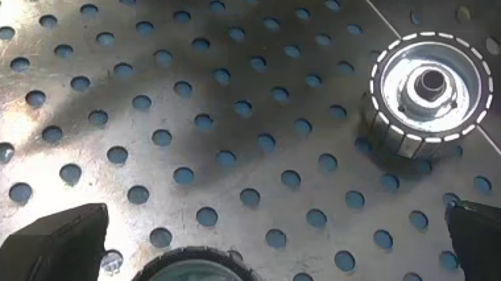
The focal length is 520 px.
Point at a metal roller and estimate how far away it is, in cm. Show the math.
Position in the image: (429, 95)
Opposite edges: (403, 156), (452, 35)
Apparent size = sqrt((452 - 403)^2 + (156 - 35)^2) = 131 px
Physical size: about 4.5 cm
Depth = focal length * physical size / apparent size = 520 * 4.5 / 131 = 17.9 cm
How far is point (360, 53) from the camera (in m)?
0.21
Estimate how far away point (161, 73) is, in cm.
18.6
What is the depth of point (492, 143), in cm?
19.7
